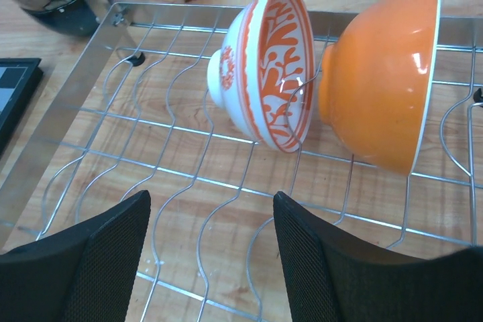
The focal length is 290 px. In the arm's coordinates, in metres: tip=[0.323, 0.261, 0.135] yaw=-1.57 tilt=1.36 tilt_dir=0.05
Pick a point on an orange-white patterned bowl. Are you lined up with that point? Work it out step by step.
Orange-white patterned bowl: pixel (251, 95)
Spot straight below the gripper: (246, 243)
Error right in the image ≈ 0.024 m
Error up in the image ≈ 0.059 m
Image right, in the arm's axes = (cos(yaw), sin(yaw)) = (cos(-1.57), sin(-1.57)) = (0.001, -1.000)
Image up, in the arm's axes = (-sin(yaw), cos(yaw)) = (1.000, 0.001)
Move = error right × image right + error up × image up = 0.024 × (0.001, -1.000) + 0.059 × (1.000, 0.001) = (0.059, -0.024) m
Target = tip + move = (0.323, 0.261) + (0.059, -0.024) = (0.382, 0.237) m
Distance to move = √(0.059² + (-0.024)²) = 0.064 m
Lined up (within 0.02 m)? 0.064 ≥ 0.02, so no
